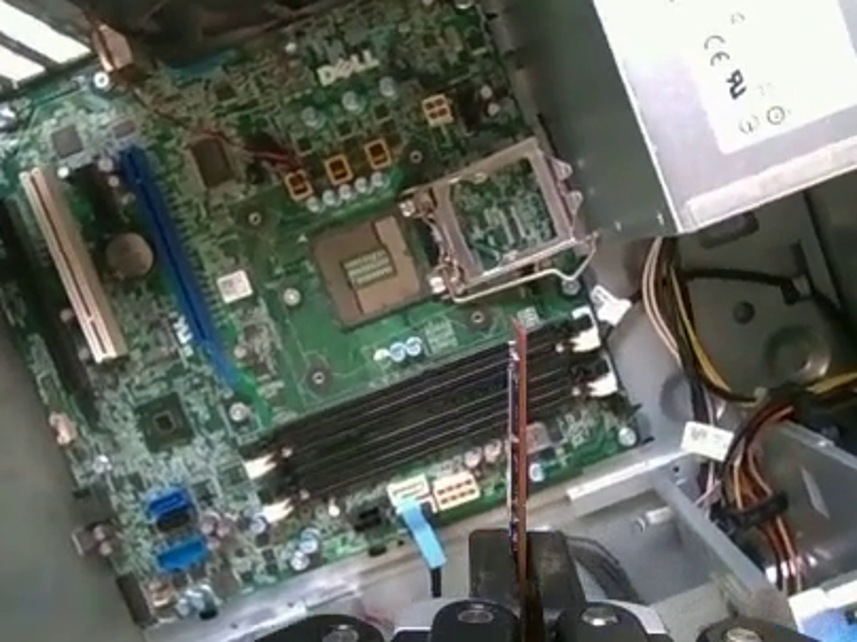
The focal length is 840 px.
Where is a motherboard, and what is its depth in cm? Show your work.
Location: (268, 261)
Edges: (36, 381), (569, 189)
Size in pixels = sqrt((569 - 36)^2 + (381 - 189)^2) = 567 px
Physical size ≈ 24.6 cm
Distance = focal length * physical size / size in pixels = 840 * 24.6 / 567 = 36.4 cm
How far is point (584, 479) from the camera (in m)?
0.383
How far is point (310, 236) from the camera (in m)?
0.364
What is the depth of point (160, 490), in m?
0.372
